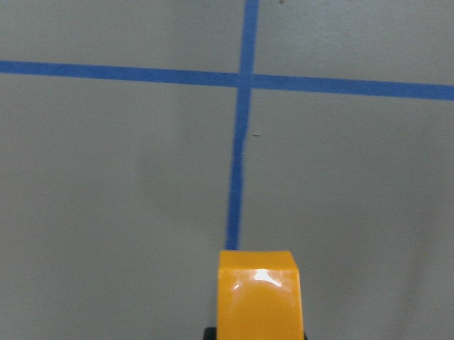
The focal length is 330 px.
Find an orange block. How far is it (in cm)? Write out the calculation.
Pixel: (259, 294)
Edge pixels: (218, 295), (300, 295)
Size in the image = 300 - 218 = 82 px
True size ~ 3.1 cm
Depth = focal length * true size / size in the image = 330 * 3.1 / 82 = 12.5 cm
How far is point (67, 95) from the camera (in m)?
0.249
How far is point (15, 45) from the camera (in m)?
0.254
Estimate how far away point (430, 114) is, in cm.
21.9
